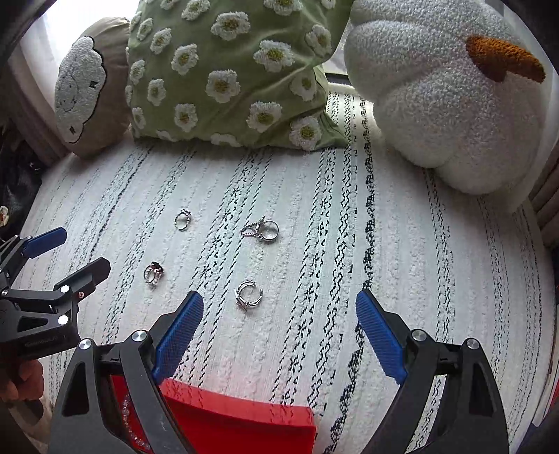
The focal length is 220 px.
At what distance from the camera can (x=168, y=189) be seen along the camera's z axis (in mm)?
267

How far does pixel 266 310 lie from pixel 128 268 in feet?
0.586

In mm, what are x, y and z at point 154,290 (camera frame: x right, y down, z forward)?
(-135, 64, 201)

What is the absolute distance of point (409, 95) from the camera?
164 mm

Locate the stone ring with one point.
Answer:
(262, 229)

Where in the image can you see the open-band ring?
(247, 294)

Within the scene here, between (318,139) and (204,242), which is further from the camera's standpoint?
(318,139)

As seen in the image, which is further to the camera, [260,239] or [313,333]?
[260,239]

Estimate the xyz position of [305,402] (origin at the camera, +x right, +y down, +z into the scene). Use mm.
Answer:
(24, 148, 142)

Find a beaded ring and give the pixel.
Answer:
(182,219)

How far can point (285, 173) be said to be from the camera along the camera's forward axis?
0.257 m

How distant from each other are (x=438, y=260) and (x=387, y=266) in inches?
2.73

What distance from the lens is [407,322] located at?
0.164 metres

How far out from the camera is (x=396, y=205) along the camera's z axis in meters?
0.224

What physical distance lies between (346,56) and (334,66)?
16.0 cm

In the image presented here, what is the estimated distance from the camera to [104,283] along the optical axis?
20.8 centimetres

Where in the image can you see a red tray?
[241, 415]

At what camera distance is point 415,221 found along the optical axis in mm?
213

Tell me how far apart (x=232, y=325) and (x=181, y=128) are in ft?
0.882

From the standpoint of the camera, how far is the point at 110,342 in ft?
0.562

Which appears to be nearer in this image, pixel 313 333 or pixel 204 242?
pixel 313 333
